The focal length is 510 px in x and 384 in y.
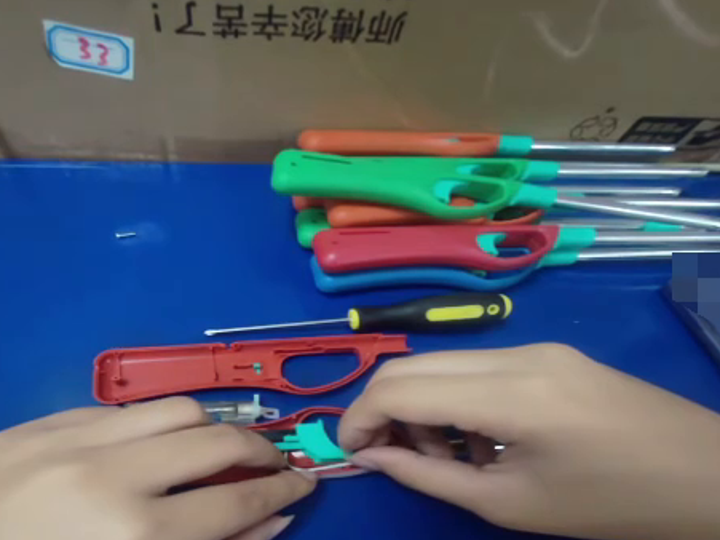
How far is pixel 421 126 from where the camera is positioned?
0.385m

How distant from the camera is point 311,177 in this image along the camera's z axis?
0.946 ft

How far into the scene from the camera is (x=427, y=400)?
6.10 inches

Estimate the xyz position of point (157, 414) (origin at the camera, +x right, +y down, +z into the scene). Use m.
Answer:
(-0.062, 0.057, 0.144)

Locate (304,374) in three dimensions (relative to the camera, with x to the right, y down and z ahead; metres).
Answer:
(-0.026, 0.065, 0.240)

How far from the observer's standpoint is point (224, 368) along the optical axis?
0.230 m

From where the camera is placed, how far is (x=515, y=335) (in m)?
0.293

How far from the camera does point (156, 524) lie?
105 millimetres

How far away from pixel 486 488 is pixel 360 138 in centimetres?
27.9

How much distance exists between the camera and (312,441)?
200 millimetres

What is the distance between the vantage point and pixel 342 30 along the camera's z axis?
1.068 ft

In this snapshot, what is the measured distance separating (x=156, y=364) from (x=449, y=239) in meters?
0.174

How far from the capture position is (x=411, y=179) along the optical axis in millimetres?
306

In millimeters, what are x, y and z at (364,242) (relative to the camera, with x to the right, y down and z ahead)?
(2, -17, 281)
